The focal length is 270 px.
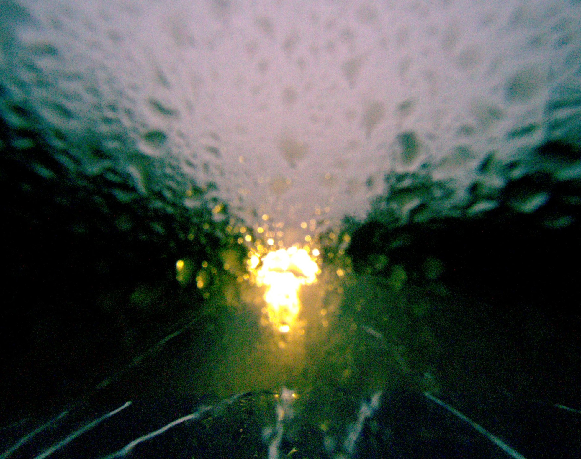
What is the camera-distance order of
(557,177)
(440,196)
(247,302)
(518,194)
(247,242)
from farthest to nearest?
(247,242), (440,196), (518,194), (557,177), (247,302)

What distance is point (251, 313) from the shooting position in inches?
297

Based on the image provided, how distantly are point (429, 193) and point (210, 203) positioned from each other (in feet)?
154

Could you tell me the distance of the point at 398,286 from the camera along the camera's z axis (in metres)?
12.3

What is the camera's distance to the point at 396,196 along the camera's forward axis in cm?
3143

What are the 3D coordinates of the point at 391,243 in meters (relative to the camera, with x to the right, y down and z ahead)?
(10.89, 1.63, 29.16)

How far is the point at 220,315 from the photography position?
748cm

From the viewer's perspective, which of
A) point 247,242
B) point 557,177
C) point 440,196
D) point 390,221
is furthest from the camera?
point 247,242

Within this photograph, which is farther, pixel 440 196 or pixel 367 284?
pixel 440 196

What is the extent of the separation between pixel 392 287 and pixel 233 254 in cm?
3361

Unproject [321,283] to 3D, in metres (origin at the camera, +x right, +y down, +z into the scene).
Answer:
(1.63, 2.94, 14.25)

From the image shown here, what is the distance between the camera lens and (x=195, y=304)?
29.2ft

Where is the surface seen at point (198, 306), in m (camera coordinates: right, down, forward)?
(-3.14, 2.61, 8.89)

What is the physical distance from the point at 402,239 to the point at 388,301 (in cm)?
1913

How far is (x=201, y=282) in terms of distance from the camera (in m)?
24.7

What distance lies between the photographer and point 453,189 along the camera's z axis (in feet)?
106

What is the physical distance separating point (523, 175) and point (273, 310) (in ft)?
41.7

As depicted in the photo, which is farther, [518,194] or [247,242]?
[247,242]

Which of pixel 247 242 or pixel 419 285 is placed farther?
pixel 247 242

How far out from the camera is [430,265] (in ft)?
57.3

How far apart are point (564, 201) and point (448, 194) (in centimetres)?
2004

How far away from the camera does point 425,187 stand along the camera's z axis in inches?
1189

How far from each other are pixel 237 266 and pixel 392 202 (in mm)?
22190
